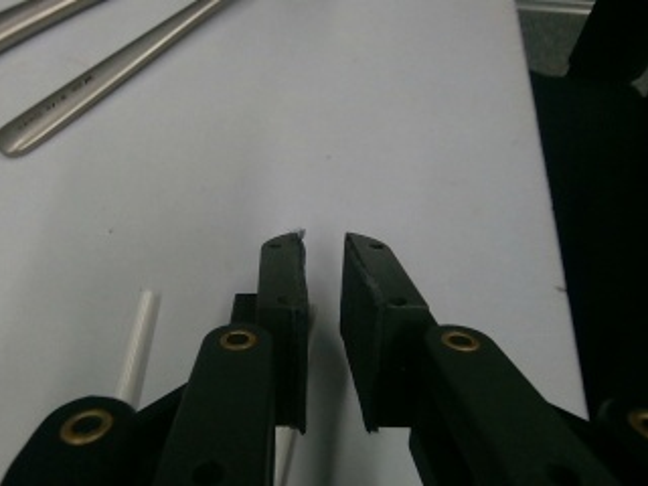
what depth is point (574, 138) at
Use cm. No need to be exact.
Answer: Maybe 25 cm.
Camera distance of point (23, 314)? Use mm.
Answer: The camera is 113 mm from point (23, 314).
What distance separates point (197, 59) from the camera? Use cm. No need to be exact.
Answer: Point (197, 59) sits about 15 cm away.
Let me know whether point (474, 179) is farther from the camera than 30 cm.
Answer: No
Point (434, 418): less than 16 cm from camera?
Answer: Yes
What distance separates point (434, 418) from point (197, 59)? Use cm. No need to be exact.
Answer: 14 cm or so.
